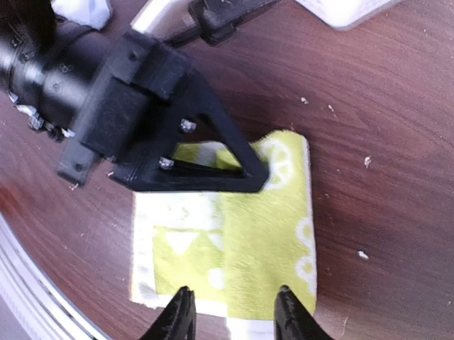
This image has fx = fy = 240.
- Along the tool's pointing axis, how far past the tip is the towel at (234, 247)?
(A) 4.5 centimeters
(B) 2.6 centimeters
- A
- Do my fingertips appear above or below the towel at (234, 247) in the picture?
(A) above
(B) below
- B
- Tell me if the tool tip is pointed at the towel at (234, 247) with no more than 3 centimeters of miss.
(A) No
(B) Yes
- B
